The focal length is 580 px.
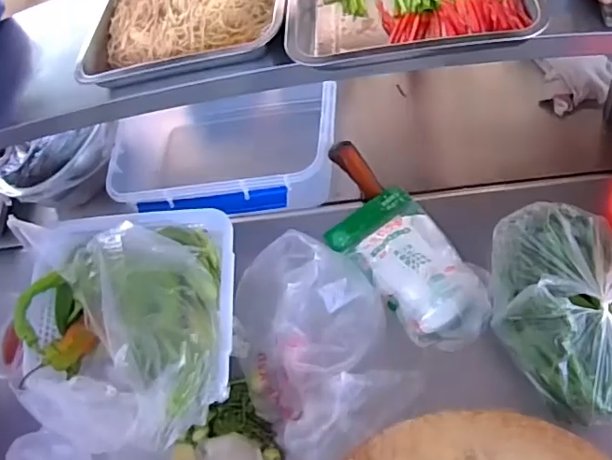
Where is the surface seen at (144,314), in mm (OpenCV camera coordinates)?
(-202, 101, 682)

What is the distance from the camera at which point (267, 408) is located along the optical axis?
2.511 ft

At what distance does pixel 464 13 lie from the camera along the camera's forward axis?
0.584m

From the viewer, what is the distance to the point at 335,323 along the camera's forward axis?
73.0 centimetres

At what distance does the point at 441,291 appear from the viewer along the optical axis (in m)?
0.710

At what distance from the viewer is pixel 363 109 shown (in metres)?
1.160

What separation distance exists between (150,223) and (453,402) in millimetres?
499

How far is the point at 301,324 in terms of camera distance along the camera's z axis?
726 millimetres

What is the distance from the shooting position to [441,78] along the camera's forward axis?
1199 mm

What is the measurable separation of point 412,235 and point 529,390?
0.266 meters

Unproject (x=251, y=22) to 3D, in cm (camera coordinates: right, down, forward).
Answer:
(-7.8, -25.2, 68.5)

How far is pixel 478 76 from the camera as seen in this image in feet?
4.224

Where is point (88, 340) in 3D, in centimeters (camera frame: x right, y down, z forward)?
(-34.5, 16.4, 83.4)

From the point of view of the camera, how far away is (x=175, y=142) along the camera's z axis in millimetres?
1071
